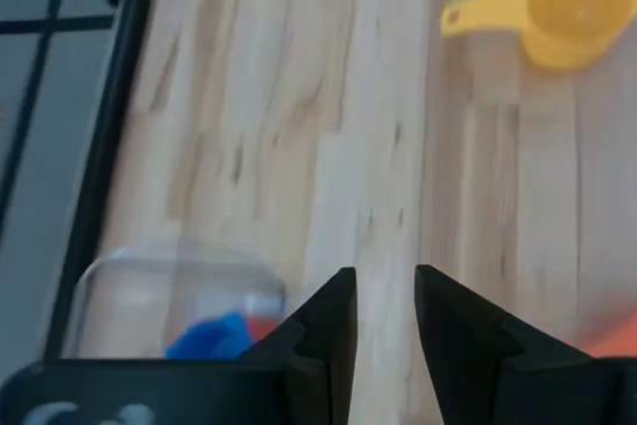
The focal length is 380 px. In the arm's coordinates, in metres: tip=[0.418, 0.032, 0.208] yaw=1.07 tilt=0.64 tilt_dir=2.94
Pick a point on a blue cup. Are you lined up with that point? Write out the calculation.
Blue cup: pixel (210, 338)
Going straight down, the gripper lands at: (419, 306)
Error right in the picture ≈ -0.151 m
Error up in the picture ≈ -0.024 m
Picture right, in the arm's axes = (cos(yaw), sin(yaw)) = (cos(1.07), sin(1.07)) = (0.480, 0.877)
Picture up, in the arm's axes = (-sin(yaw), cos(yaw)) = (-0.877, 0.480)
Move = error right * picture right + error up * picture up = -0.151 * (0.480, 0.877) + (-0.024) * (-0.877, 0.480) = (-0.051, -0.144) m
Target = tip + move = (0.418, 0.032) + (-0.051, -0.144) = (0.367, -0.112) m
Length of the move = sqrt((-0.051)^2 + (-0.144)^2) = 0.153 m
Lined up (within 0.02 m)? 0.153 >= 0.02, so no
